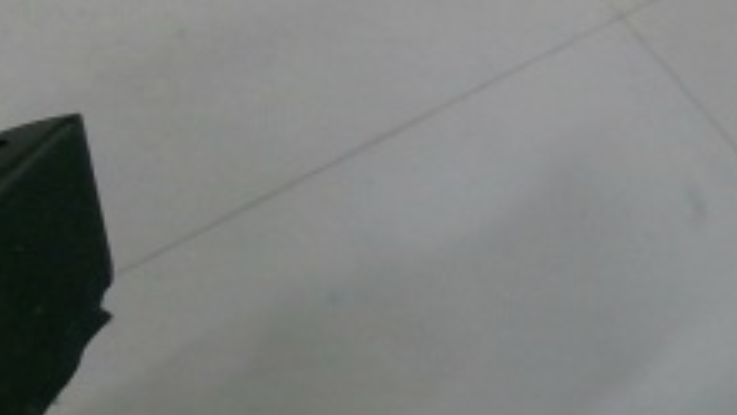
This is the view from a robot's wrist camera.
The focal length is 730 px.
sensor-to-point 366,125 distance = 15.4 centimeters
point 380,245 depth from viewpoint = 14.2 centimeters
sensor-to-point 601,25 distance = 17.2 centimeters
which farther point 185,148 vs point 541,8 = point 541,8
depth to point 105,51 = 15.6 centimeters
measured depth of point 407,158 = 15.1 centimeters
